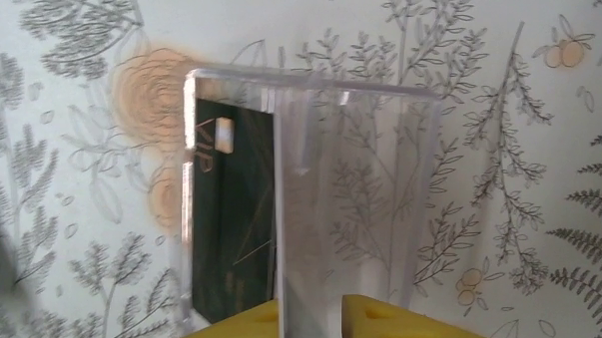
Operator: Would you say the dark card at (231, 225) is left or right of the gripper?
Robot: Left
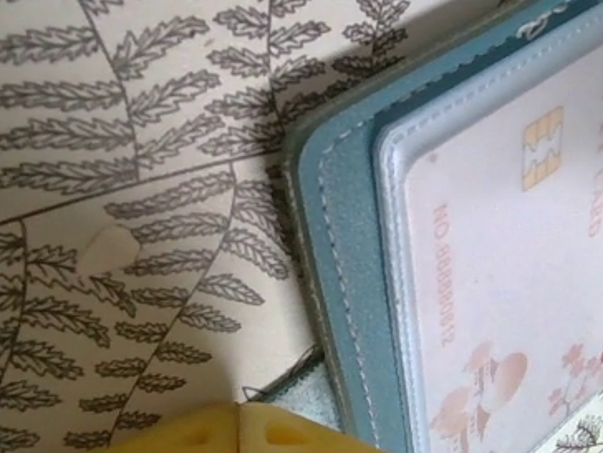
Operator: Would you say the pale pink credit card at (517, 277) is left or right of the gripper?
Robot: Right
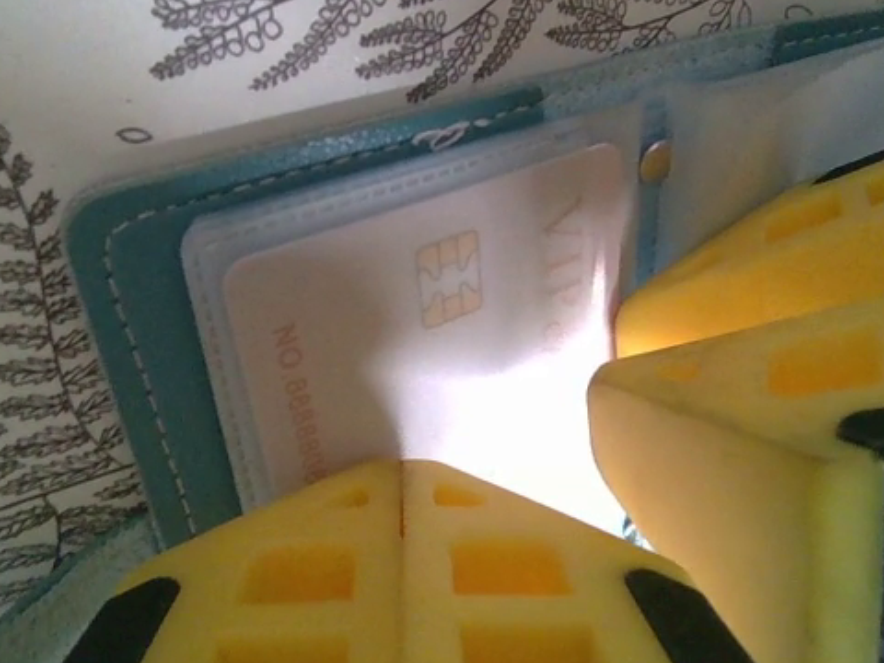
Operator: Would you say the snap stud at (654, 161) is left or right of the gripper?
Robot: Right
